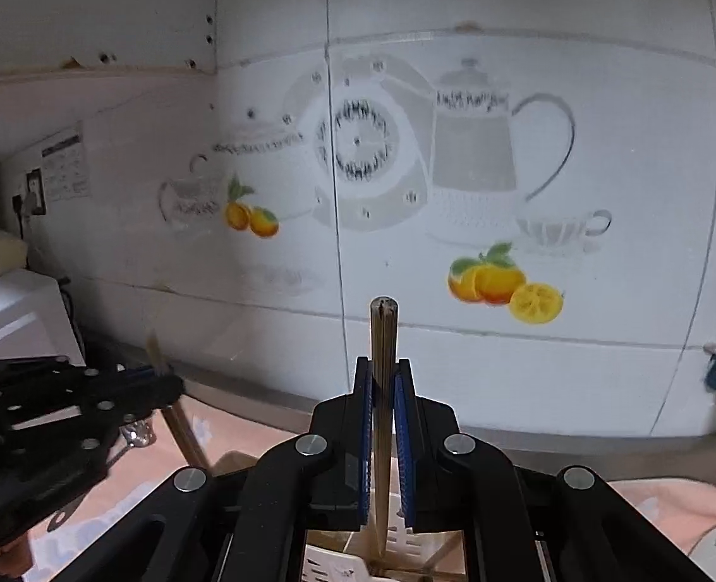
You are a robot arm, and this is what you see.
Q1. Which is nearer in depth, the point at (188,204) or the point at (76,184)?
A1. point at (188,204)

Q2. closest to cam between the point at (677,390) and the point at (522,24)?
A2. point at (522,24)

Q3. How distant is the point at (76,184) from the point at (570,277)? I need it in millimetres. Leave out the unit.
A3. 653

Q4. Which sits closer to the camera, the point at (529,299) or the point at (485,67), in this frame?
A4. point at (485,67)

